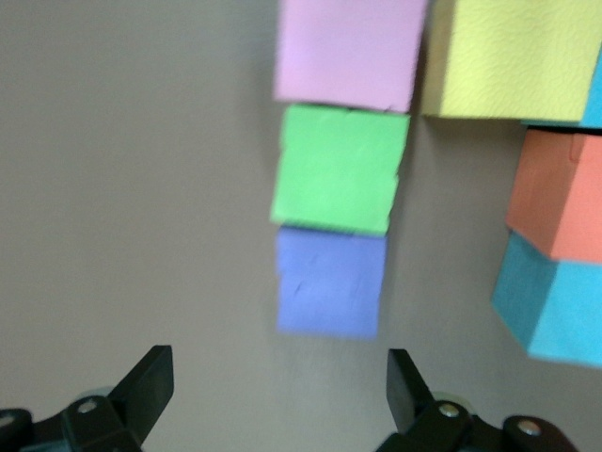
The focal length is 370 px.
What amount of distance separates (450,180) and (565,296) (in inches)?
3.54

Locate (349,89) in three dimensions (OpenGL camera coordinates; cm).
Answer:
(2.1, 6.5, -16.8)

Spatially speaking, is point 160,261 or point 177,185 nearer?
point 177,185

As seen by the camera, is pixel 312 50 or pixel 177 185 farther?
pixel 177 185

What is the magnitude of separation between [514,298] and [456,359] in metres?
0.074

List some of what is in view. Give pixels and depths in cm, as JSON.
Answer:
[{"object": "orange block", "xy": [562, 193], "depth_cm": 17.4}, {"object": "purple block", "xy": [332, 281], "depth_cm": 19.4}, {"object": "yellow block", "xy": [513, 56], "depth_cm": 15.4}]

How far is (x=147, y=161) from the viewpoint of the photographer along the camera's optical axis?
0.253 m

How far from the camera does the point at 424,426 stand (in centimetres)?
9.8

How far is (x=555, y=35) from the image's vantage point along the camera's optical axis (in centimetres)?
15.0

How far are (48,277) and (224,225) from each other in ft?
0.527

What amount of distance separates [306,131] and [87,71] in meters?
0.166

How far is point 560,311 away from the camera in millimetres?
187

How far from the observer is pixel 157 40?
227 mm

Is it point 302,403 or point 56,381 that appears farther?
point 56,381

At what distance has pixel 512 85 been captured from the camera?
0.157m

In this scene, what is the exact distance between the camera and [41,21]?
23.2cm

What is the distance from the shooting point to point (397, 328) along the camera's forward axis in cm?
26.7

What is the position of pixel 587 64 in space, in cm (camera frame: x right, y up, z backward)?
(11.8, 6.9, -15.1)
